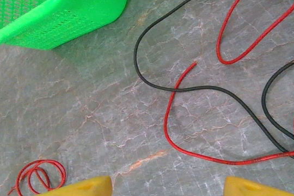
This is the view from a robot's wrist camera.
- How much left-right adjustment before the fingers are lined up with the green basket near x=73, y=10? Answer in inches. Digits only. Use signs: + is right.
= -4.0
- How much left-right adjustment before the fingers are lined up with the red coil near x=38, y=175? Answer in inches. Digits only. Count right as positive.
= -7.8
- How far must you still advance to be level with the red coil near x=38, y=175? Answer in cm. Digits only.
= 17.7
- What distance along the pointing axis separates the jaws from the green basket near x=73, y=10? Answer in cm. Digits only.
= 18.1
